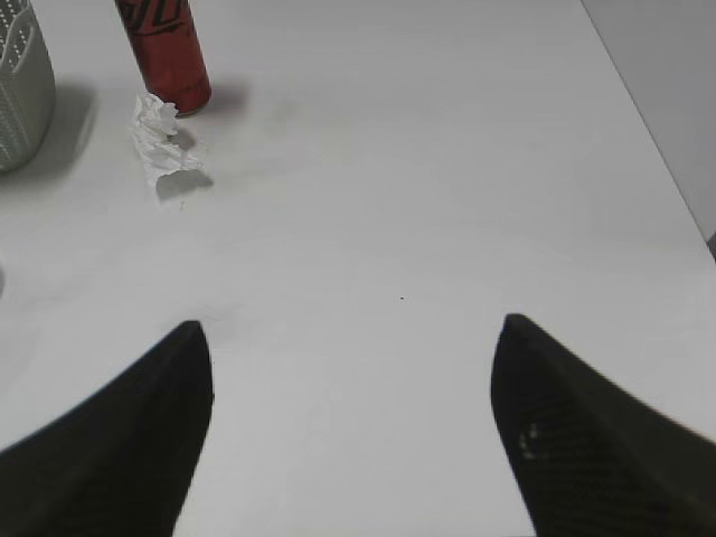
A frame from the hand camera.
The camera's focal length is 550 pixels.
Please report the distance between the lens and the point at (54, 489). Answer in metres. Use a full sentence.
Measured from the camera, the point at (54, 489) is 0.063 m away.
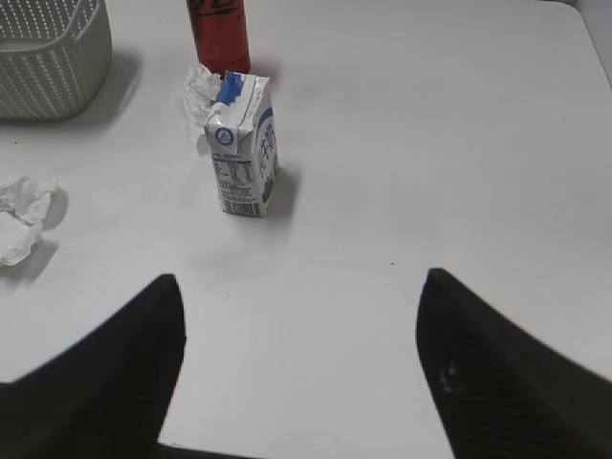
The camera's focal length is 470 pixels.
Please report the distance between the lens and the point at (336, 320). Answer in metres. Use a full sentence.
Measured from the camera, the point at (336, 320) is 0.351 m away.
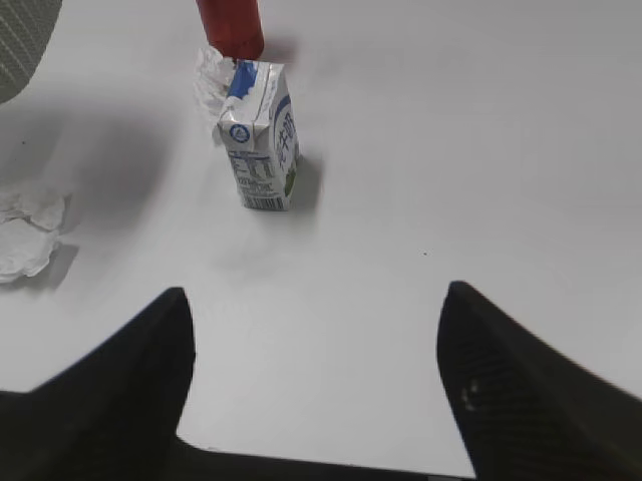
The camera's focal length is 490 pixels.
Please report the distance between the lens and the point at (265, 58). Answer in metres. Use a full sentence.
Measured from the camera, the point at (265, 58) is 0.503 m away.
